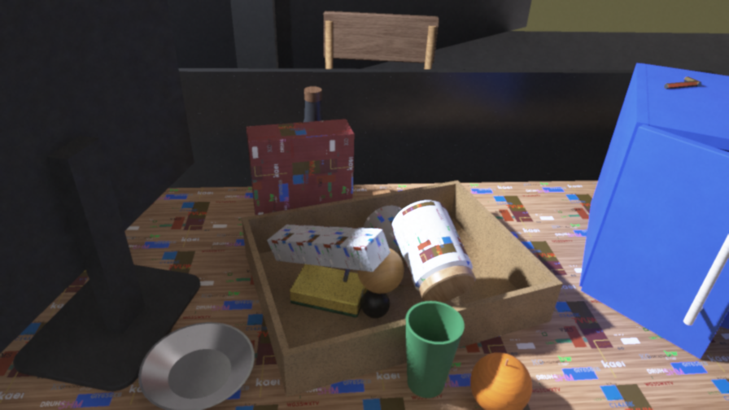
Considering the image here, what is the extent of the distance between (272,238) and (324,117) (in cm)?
47.0

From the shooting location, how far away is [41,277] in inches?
22.68

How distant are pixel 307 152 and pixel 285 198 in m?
0.09

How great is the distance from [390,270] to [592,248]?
330 mm

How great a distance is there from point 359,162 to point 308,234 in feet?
1.70

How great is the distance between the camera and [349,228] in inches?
28.10

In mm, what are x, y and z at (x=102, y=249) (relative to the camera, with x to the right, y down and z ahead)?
(-325, 55, 635)

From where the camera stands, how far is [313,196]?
87.1cm

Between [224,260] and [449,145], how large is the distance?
623mm

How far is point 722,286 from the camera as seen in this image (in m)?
0.65

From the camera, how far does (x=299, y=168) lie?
83.5 cm

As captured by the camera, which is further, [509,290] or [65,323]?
[509,290]

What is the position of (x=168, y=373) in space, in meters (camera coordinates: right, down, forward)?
(-0.252, 0.217, 0.656)

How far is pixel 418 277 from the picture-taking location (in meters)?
0.68

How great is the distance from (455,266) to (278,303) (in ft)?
0.91

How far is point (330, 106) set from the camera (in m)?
1.15

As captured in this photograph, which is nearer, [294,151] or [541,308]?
[541,308]

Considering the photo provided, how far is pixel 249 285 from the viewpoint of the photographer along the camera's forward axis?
2.649 feet

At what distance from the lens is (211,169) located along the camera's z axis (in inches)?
47.53

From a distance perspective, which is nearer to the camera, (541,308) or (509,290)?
(541,308)

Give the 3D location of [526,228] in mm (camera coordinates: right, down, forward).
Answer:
(303, 45, 962)
